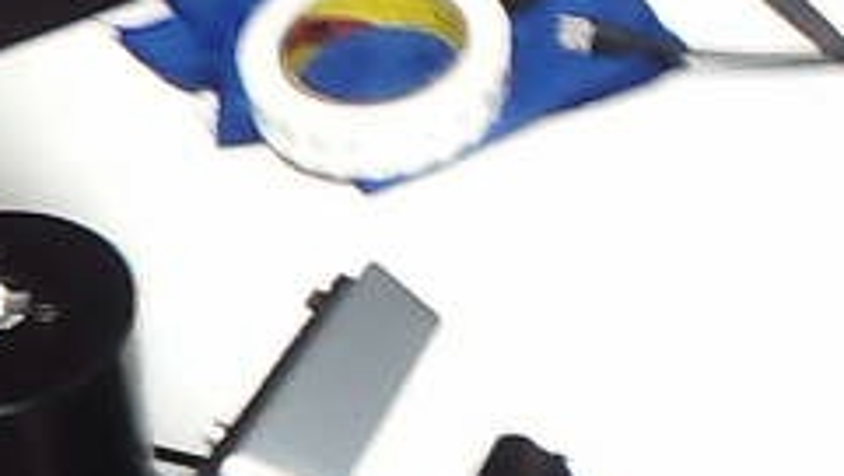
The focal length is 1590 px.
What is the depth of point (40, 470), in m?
0.33
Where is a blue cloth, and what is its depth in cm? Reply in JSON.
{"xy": [183, 47], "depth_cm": 76.7}
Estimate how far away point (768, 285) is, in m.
0.59
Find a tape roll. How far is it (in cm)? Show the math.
Location: (425, 127)
Edge pixels: (239, 66), (506, 66)
Span in the image = 506 - 239 = 267 px
Physical span ≈ 11.2 cm
Depth = focal length · physical span / span in the image = 1590 · 11.2 / 267 = 66.7 cm
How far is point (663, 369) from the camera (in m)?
0.57
